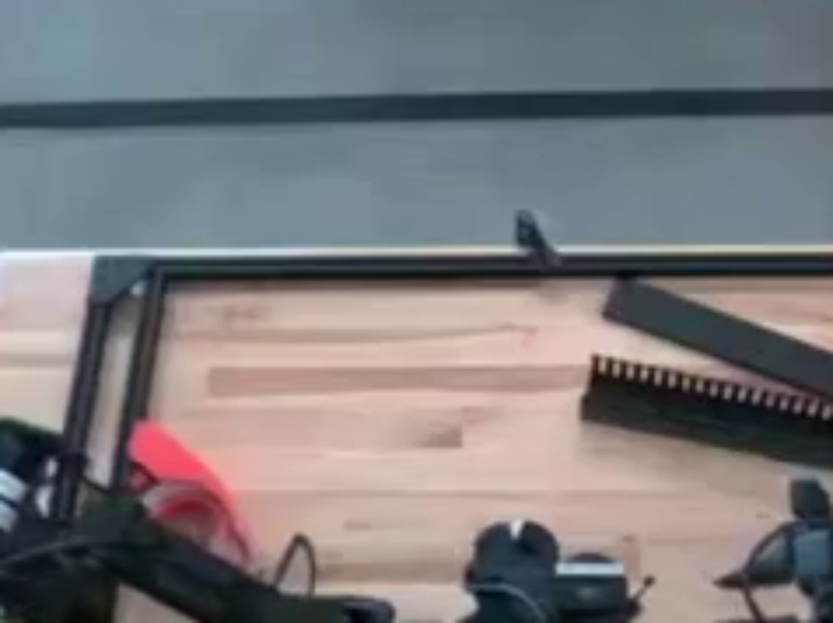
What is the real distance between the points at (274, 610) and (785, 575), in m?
0.430
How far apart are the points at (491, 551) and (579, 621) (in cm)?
8.5
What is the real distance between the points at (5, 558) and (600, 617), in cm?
41.8
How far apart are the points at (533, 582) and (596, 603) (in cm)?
8.9
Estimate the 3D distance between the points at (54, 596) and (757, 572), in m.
0.574
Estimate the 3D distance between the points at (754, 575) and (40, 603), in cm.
58.0
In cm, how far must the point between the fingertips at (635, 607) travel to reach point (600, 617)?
2.9
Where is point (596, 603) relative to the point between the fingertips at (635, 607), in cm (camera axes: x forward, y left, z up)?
-1.2, 3.0, 0.5
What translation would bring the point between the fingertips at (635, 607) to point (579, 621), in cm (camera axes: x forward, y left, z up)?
-1.3, 4.4, -0.9
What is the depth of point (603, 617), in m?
0.843
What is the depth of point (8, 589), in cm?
88.1
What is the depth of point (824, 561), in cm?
83.8
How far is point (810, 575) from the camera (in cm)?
84.3
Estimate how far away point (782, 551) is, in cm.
91.8
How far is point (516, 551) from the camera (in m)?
0.851
